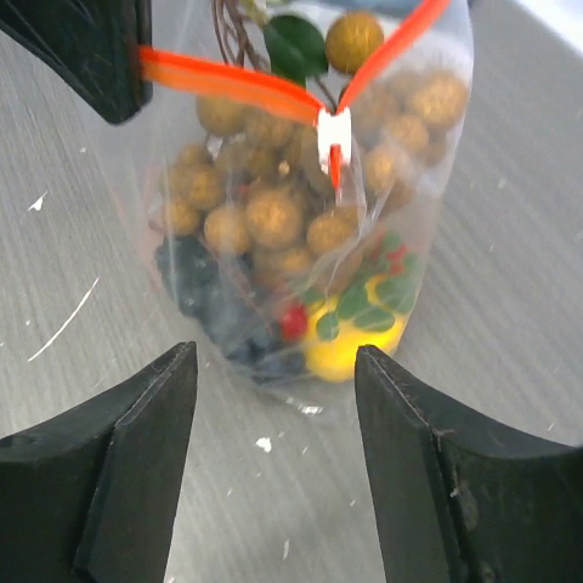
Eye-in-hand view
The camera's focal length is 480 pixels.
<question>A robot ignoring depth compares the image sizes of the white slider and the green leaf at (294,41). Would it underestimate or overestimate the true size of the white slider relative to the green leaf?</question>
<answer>overestimate</answer>
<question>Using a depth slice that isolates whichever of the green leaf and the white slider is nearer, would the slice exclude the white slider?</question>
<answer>no</answer>
